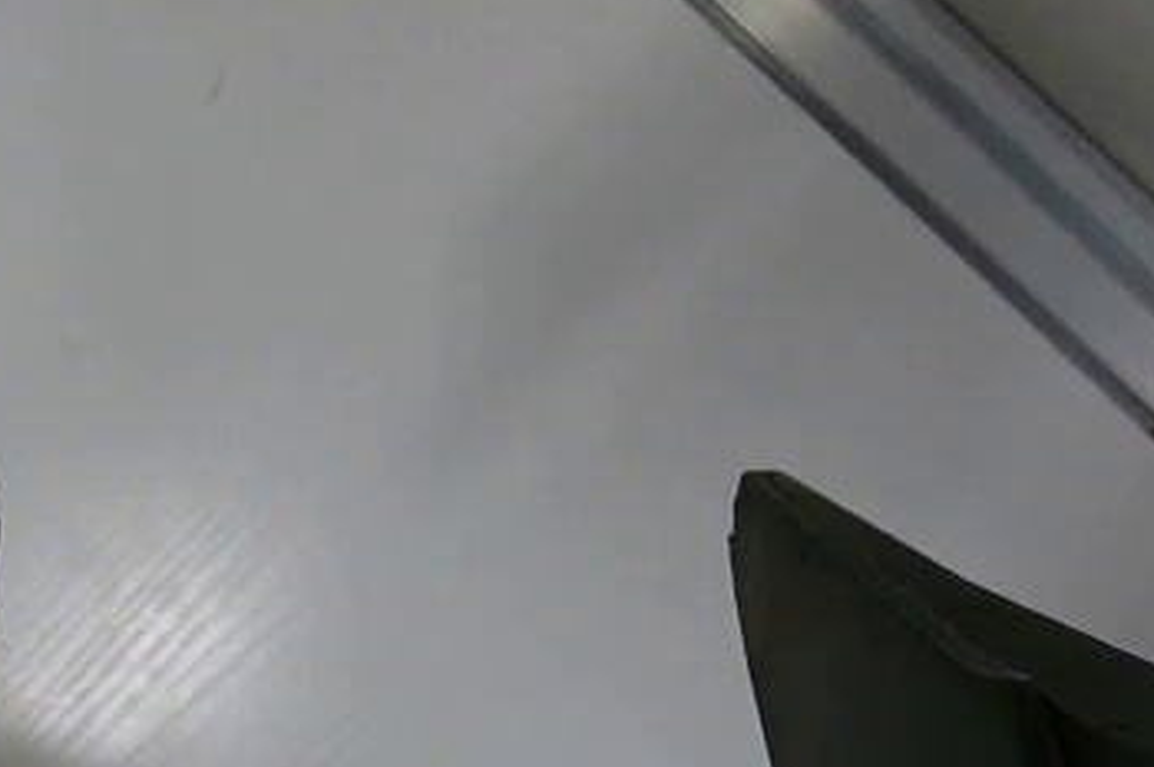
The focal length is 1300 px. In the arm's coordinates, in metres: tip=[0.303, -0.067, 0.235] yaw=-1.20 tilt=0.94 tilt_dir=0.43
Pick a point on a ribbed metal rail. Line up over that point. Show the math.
Ribbed metal rail: pixel (871, 114)
Going straight down, the gripper lands at: (451, 453)
Gap right in the picture: about 0.121 m
Gap up in the picture: about 0.099 m
Picture right, in the arm's axes = (cos(yaw), sin(yaw)) = (cos(-1.20), sin(-1.20)) = (0.362, -0.932)
Picture up, in the arm's axes = (-sin(yaw), cos(yaw)) = (0.932, 0.362)
Move = gap right * picture right + gap up * picture up = 0.121 * (0.362, -0.932) + 0.099 * (0.932, 0.362) = (0.136, -0.077) m
Goal = tip + move = (0.303, -0.067) + (0.136, -0.077) = (0.439, -0.144) m
Distance to move = sqrt(0.136^2 + (-0.077)^2) = 0.156 m
Lined up before moving (within 0.02 m)? 0.156 >= 0.02, so no
